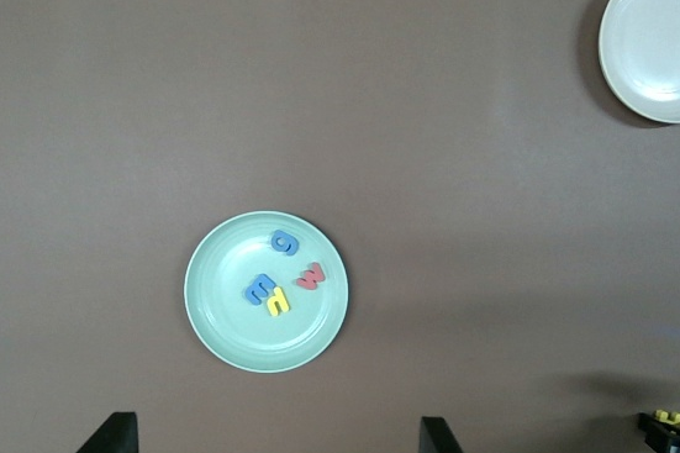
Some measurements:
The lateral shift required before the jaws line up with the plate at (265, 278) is 4.5 centimeters to the left.
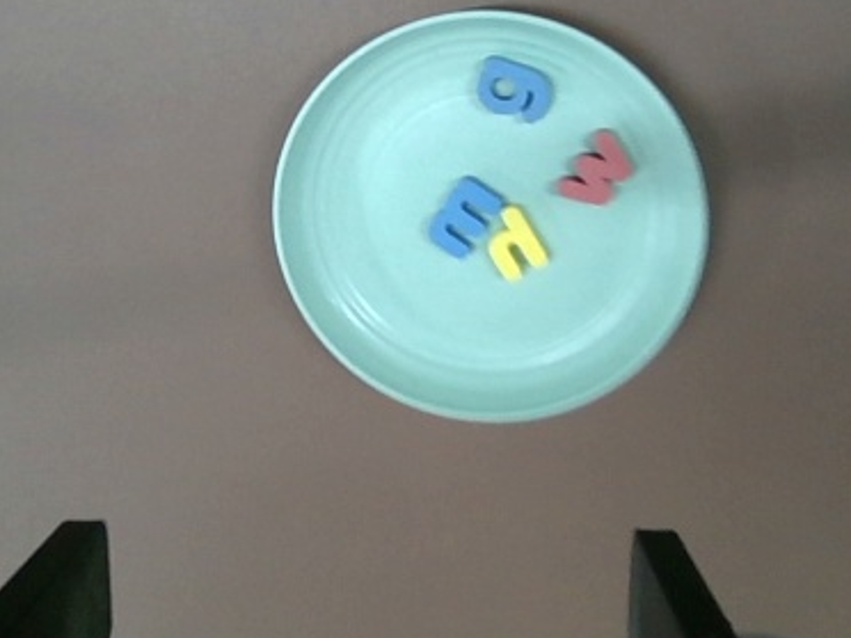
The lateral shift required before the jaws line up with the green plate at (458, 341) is 2.5 centimeters to the right.
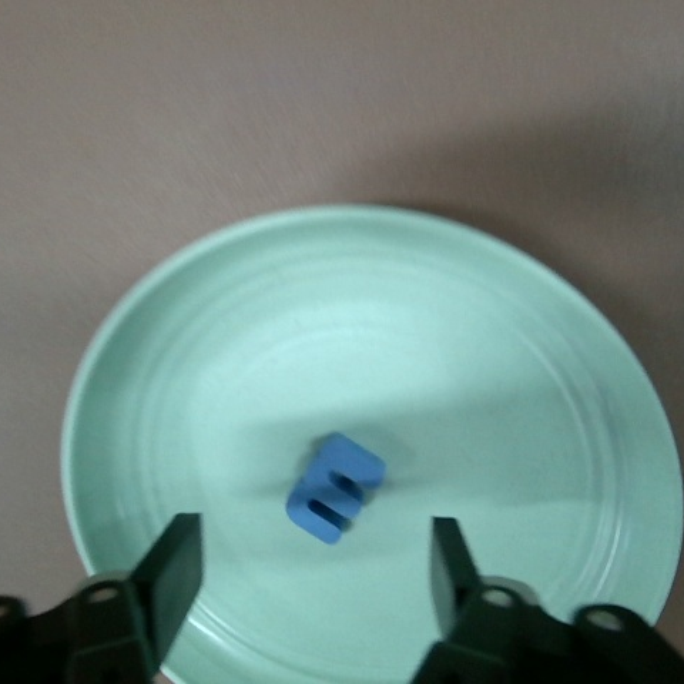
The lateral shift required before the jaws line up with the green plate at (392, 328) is 2.4 centimeters to the right.
